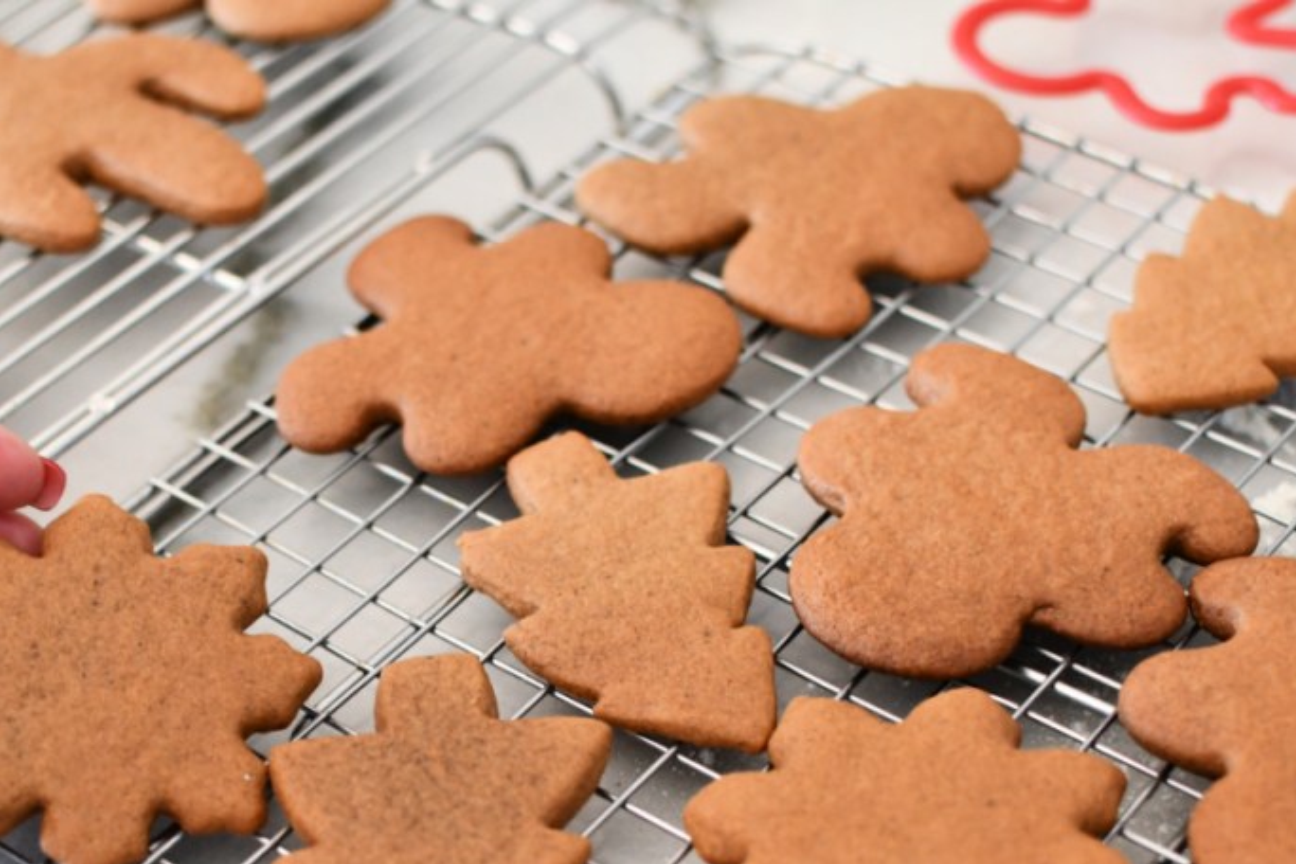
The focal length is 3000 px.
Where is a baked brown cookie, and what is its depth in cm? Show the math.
Position in the image: (997, 522)
Edge pixels: (798, 550), (1253, 518)
Span in the image = √((1253 - 798)² + (550 - 518)²) = 456 px
Real span ≈ 8.2 cm
Distance = focal length · real span / span in the image = 3000 · 8.2 / 456 = 53.9 cm
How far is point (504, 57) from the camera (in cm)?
70.0
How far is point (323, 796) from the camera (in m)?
0.506
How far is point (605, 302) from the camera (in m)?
0.600
